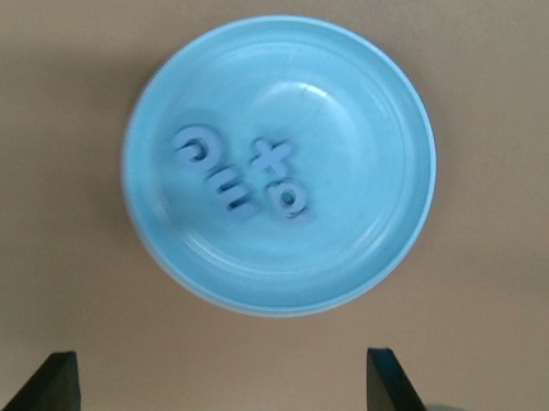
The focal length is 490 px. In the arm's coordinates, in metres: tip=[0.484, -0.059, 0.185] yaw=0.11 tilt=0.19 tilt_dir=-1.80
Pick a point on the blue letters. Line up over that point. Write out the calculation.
Blue letters: at (230, 181)
Spot straight below the gripper: (252, 191)
Offset right in the picture ≈ -0.015 m
Offset up in the picture ≈ 0.007 m
Picture right, in the arm's axes = (cos(yaw), sin(yaw)) = (cos(0.11), sin(0.11)) = (0.994, 0.110)
Picture up, in the arm's axes = (-sin(yaw), cos(yaw)) = (-0.110, 0.994)
Move = offset right * picture right + offset up * picture up = -0.015 * (0.994, 0.110) + 0.007 * (-0.110, 0.994) = (-0.016, 0.005) m
Goal = tip + move = (0.484, -0.059) + (-0.016, 0.005) = (0.468, -0.054) m
Length of the move = sqrt((-0.016)^2 + 0.005^2) = 0.017 m
Lined up before moving (within 0.02 m)? 0.017 < 0.02, so yes
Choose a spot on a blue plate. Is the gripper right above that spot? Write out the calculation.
Blue plate: at (404, 242)
Spot straight below the gripper: (252, 191)
Offset right in the picture ≈ 0.101 m
Offset up in the picture ≈ -0.028 m
Picture right, in the arm's axes = (cos(yaw), sin(yaw)) = (cos(0.11), sin(0.11)) = (0.994, 0.110)
Picture up, in the arm's axes = (-sin(yaw), cos(yaw)) = (-0.110, 0.994)
Move = offset right * picture right + offset up * picture up = 0.101 * (0.994, 0.110) + (-0.028) * (-0.110, 0.994) = (0.103, -0.017) m
Goal = tip + move = (0.484, -0.059) + (0.103, -0.017) = (0.587, -0.076) m
Length of the move = sqrt(0.103^2 + (-0.017)^2) = 0.104 m
Lined up (within 0.02 m)? 0.104 >= 0.02, so no
